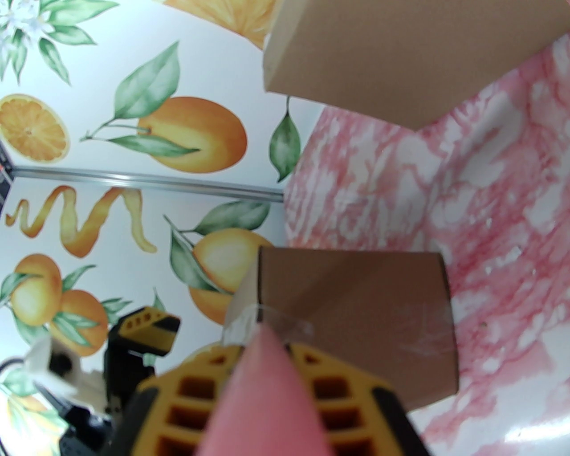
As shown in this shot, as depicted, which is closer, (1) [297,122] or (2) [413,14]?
(2) [413,14]

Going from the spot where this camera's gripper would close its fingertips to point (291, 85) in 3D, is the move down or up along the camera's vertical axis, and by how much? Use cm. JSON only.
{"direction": "up", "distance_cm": 15.4}

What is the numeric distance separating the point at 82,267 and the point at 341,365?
2.652ft

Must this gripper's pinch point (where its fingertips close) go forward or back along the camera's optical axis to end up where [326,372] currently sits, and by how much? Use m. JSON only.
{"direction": "back", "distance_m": 0.021}

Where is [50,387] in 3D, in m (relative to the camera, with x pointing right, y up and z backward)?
(-0.177, -0.142, -0.153)

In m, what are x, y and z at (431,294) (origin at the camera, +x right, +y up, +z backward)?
(0.138, -0.067, -0.213)

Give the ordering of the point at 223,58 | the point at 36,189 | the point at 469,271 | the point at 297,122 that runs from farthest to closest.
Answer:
1. the point at 36,189
2. the point at 297,122
3. the point at 223,58
4. the point at 469,271

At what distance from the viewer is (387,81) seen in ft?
0.65

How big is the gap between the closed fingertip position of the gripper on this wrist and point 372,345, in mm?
127

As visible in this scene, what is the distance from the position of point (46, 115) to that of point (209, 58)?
47.3cm

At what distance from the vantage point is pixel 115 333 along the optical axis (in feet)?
0.79

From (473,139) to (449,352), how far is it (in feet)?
0.59

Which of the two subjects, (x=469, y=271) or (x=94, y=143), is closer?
(x=469, y=271)

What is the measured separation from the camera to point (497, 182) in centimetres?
17.1

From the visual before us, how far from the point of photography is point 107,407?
20.4 centimetres

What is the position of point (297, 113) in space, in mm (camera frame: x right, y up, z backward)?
(66, 223, -627)

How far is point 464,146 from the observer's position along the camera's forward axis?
209mm

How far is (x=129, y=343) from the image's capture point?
0.803 ft

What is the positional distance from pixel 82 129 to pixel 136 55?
291 mm

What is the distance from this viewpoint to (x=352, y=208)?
42.0 cm

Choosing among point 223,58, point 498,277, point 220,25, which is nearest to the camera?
point 498,277

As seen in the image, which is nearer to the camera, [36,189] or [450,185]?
[450,185]

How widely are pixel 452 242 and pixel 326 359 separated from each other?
0.673 ft

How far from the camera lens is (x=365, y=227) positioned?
14.92 inches

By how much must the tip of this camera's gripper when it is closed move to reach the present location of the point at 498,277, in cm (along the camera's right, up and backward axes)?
(16.8, 0.2, -7.2)

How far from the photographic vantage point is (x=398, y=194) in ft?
1.01

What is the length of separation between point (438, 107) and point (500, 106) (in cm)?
6.5
